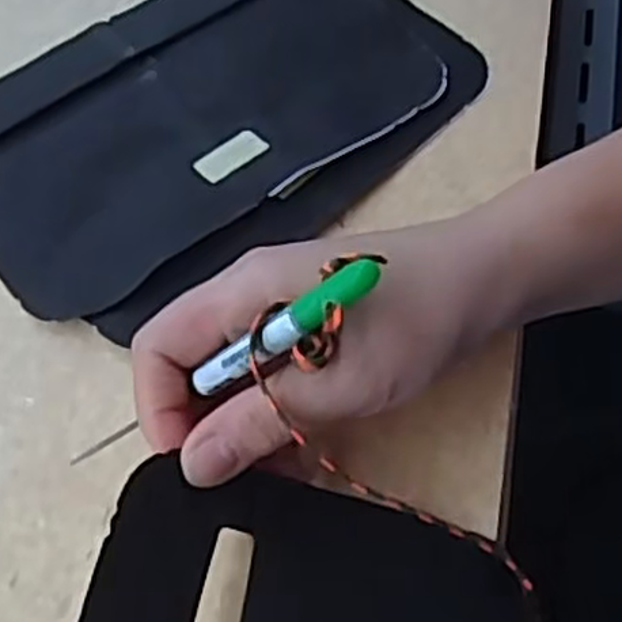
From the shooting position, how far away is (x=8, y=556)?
31.2 centimetres

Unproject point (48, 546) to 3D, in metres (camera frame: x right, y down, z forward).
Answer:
(-0.085, 0.076, 0.313)

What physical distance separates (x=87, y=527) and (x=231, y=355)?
0.278 ft

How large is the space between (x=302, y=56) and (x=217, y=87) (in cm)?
3.8

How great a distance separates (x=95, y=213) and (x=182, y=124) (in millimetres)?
51

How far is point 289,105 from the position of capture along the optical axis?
1.244ft

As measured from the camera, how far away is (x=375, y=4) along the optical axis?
413mm

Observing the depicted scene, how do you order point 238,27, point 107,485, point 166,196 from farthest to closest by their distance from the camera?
point 238,27, point 166,196, point 107,485

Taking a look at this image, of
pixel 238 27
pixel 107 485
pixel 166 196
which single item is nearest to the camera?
pixel 107 485

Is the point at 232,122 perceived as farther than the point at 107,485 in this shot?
Yes

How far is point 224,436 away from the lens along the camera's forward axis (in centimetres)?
27.3

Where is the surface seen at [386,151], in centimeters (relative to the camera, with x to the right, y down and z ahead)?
(2.9, -6.2, 37.1)

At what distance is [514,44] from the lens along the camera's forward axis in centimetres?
39.6

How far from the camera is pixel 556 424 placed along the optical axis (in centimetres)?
61.1

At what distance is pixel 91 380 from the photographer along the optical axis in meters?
0.339

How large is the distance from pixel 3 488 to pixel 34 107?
162 mm

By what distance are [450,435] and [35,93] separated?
8.85 inches

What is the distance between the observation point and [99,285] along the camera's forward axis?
34.8 centimetres

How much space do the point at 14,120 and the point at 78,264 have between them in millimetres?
82

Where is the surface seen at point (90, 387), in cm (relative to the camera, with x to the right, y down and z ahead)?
(-7.7, 2.7, 33.8)

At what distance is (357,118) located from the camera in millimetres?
376

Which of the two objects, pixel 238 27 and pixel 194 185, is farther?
pixel 238 27

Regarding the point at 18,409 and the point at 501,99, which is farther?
the point at 501,99
